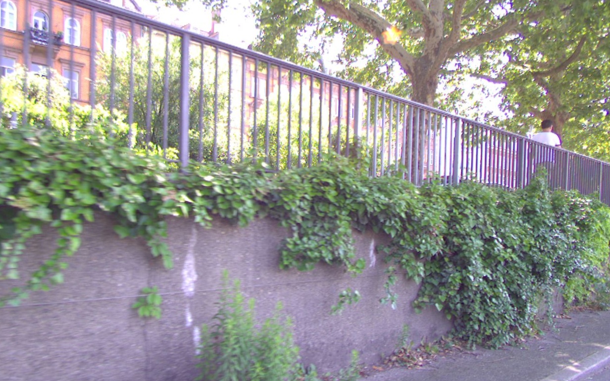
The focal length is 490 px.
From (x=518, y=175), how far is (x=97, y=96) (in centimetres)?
648

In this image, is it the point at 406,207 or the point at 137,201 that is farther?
the point at 406,207

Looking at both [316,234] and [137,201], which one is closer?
[137,201]

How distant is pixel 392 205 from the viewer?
444 cm

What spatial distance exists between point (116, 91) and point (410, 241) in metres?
3.01

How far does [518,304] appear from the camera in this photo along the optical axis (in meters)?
6.20

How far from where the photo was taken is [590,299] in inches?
364

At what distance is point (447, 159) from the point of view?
20.3 feet

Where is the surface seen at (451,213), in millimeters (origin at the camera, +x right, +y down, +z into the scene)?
(1561, 240, 5473)

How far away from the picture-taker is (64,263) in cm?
268

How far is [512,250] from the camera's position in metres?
5.81

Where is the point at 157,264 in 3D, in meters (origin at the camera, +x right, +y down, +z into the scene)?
(-0.96, 0.46, 3.10)

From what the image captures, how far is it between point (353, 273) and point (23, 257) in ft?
8.64

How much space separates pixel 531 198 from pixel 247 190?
180 inches

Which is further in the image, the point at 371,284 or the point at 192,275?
the point at 371,284

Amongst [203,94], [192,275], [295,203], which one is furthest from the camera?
[295,203]

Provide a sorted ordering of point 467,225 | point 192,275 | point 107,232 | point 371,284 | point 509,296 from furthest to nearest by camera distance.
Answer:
1. point 509,296
2. point 467,225
3. point 371,284
4. point 192,275
5. point 107,232

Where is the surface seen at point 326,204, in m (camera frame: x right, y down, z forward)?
(0.17, 0.11, 4.11)

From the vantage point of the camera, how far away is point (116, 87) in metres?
3.05

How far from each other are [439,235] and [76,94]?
11.7 ft

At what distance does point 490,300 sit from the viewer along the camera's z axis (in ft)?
18.8

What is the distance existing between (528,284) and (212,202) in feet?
14.0

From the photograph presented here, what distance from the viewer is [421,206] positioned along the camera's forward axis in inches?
200
